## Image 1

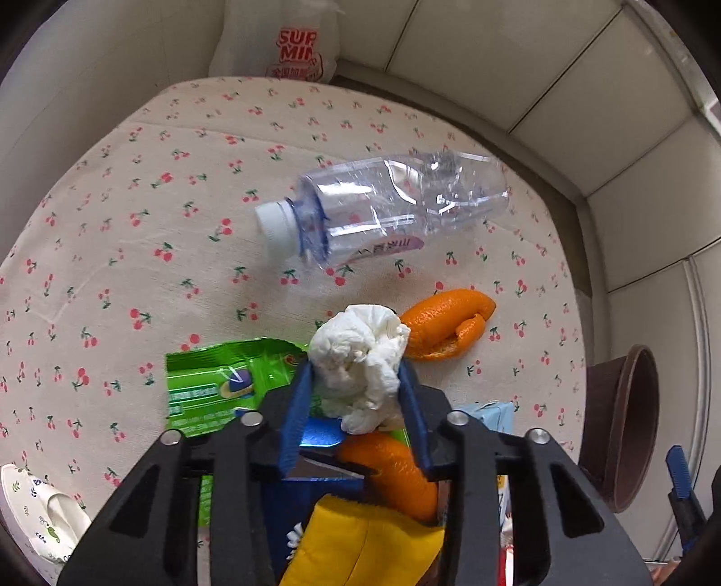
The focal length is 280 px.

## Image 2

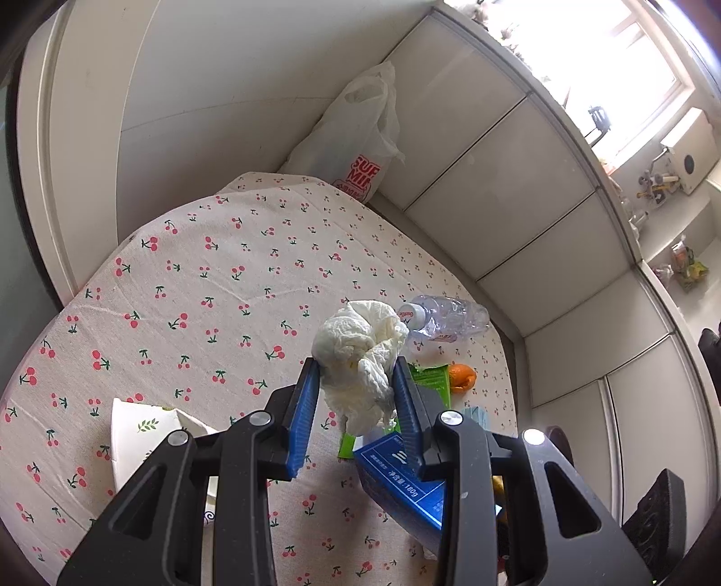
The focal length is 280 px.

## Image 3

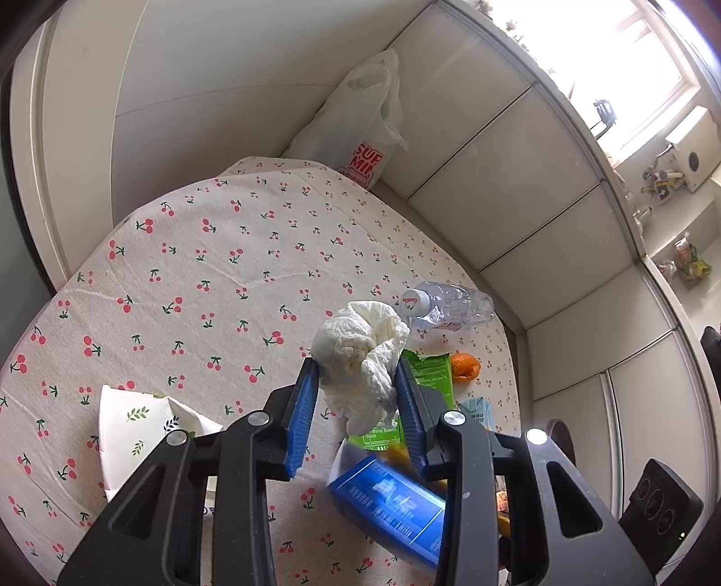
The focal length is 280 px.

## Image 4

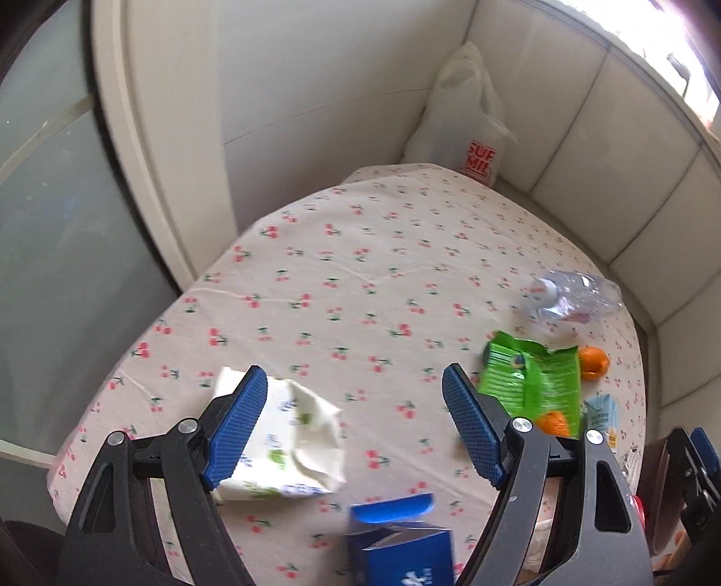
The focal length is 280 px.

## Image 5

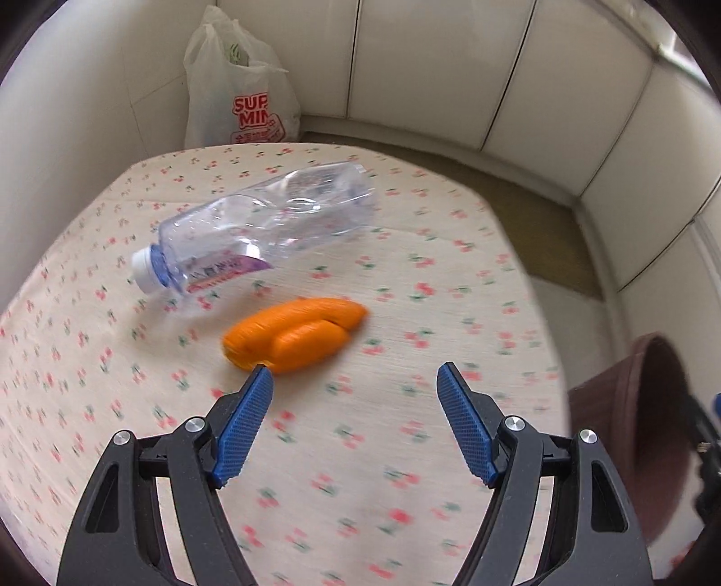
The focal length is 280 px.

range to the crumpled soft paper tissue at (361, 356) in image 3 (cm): 10.9
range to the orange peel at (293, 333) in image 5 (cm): 14.4
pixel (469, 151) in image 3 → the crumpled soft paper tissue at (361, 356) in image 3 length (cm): 87.1
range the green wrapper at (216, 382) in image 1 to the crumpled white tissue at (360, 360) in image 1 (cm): 7.7
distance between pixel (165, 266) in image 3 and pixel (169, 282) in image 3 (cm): 1.6
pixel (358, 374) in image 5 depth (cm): 16.3
